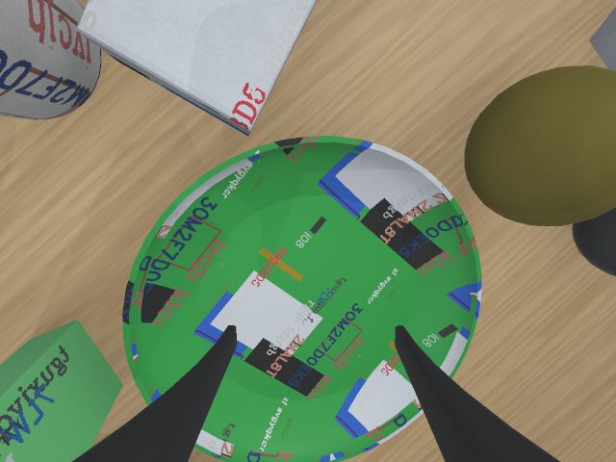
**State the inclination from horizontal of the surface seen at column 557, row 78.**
about 68 degrees

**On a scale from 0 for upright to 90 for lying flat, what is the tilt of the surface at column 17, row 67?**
about 0 degrees

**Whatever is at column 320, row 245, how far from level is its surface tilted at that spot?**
about 0 degrees

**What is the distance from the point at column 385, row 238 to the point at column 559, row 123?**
about 8.3cm

